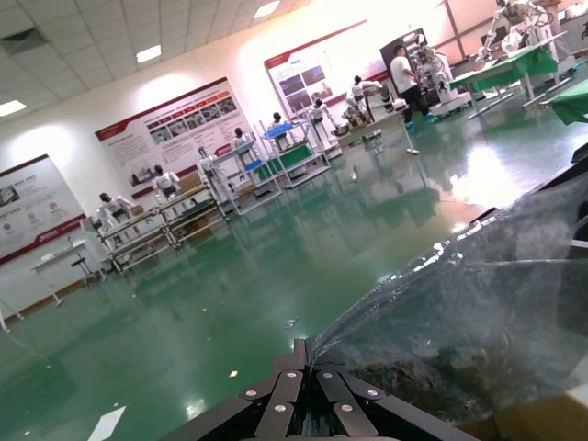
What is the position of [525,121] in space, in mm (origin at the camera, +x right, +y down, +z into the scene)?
(2680, -1116, 4097)

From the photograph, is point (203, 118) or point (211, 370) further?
point (203, 118)

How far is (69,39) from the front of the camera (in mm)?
4833

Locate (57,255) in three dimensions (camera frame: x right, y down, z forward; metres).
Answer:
(-4.057, 0.640, 6.190)

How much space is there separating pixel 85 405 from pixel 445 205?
308.0 cm

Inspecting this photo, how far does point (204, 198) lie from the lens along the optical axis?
625.5 cm

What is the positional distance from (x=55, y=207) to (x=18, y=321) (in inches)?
78.32

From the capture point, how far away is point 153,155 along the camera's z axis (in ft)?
22.896

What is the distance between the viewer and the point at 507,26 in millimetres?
5061

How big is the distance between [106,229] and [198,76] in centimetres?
344.3

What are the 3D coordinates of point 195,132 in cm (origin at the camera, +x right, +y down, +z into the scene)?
(-191.7, -171.5, 716.9)

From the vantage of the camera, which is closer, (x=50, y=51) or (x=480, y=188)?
(x=480, y=188)

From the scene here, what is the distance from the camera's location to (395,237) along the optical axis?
2.823 metres

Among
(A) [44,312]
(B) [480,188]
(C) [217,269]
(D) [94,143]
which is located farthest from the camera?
(D) [94,143]

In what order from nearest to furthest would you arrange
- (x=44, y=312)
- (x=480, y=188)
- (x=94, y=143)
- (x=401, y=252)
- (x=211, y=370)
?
(x=211, y=370), (x=401, y=252), (x=480, y=188), (x=44, y=312), (x=94, y=143)

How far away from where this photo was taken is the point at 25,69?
16.566ft

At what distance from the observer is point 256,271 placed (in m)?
3.472

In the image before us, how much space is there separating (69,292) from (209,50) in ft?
17.392

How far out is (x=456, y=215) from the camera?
8.915 ft

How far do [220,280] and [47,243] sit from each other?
4441 mm

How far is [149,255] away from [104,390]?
12.432ft

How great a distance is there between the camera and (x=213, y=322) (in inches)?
111.49
